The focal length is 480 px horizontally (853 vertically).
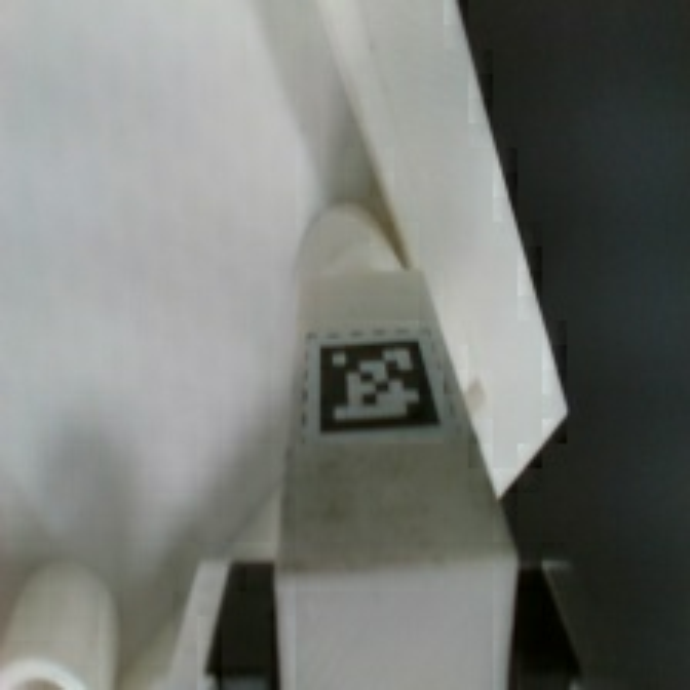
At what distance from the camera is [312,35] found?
0.141 meters

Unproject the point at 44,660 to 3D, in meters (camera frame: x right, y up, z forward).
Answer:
(-0.094, -0.056, 0.150)

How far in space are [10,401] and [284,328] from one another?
3.33 inches

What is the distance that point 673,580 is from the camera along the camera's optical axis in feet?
0.703

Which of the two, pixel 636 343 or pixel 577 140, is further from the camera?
pixel 636 343

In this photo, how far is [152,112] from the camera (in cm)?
13.9

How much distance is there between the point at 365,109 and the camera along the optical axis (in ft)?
0.400

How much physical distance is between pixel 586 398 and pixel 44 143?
187mm

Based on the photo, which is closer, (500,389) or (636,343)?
(500,389)

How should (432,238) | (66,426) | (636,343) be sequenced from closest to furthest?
(432,238) < (66,426) < (636,343)

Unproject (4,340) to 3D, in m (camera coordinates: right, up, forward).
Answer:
(-0.103, 0.000, 0.146)

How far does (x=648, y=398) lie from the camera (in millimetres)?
191

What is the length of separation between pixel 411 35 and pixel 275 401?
0.080 meters

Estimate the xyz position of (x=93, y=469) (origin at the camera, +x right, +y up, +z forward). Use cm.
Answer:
(-8.3, -2.4, 15.9)

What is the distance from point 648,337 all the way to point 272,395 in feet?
0.462

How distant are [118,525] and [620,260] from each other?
0.183 meters

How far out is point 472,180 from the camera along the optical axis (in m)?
0.128

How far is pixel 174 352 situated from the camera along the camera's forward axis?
15.4 cm

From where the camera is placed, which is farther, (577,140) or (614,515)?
(614,515)

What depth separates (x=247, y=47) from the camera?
0.139 m

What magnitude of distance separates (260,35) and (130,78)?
3.6 centimetres

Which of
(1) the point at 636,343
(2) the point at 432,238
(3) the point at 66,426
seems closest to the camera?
(2) the point at 432,238

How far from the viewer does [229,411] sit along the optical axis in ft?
0.529
